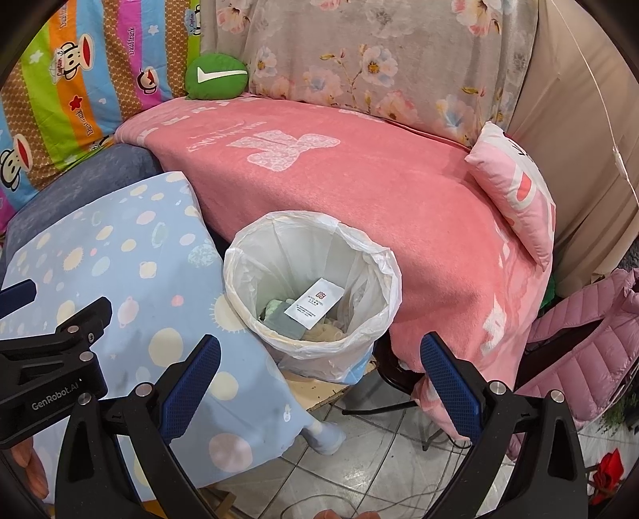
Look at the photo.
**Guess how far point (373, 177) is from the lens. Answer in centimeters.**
Close to 51.3cm.

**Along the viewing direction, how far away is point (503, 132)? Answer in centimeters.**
Roughly 55.7cm from the viewpoint.

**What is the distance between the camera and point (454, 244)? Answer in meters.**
It's roughly 0.395m from the lens.

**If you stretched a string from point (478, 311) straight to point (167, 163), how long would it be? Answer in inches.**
About 35.4in.

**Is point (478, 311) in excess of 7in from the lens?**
yes

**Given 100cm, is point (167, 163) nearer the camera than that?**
yes

